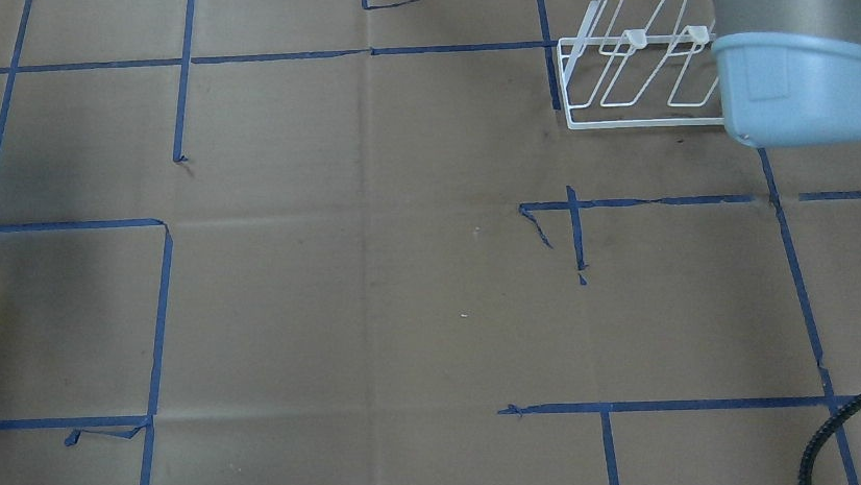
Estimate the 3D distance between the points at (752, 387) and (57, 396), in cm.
75.4
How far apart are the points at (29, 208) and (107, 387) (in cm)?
25.9
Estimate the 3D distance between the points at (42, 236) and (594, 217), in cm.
67.2
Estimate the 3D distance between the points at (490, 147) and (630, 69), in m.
0.217
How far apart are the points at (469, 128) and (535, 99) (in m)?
0.097
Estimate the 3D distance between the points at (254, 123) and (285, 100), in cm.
5.0
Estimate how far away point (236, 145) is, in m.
0.938
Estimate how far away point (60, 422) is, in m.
0.800
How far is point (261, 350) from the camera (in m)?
0.822
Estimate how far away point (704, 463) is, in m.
0.747
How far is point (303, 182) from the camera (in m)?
0.906
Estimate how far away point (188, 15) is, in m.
1.029
